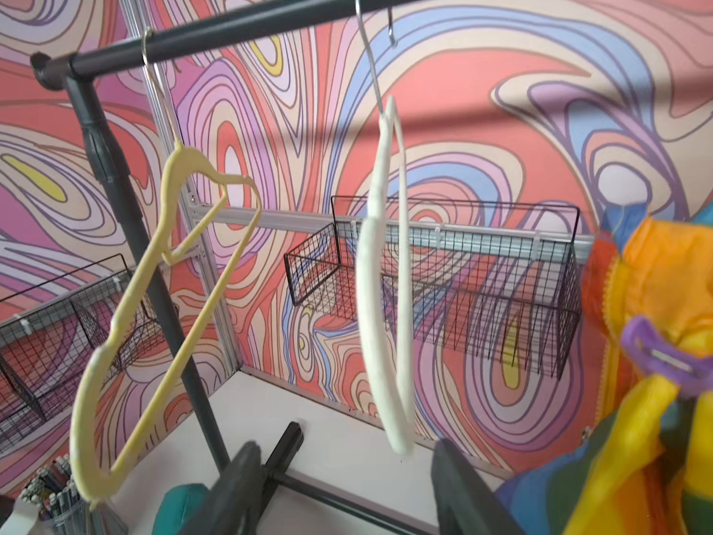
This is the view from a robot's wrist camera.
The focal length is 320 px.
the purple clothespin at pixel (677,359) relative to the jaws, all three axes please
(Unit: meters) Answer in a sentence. Shift 0.116 meters to the right, 0.013 meters up and 0.027 meters forward.
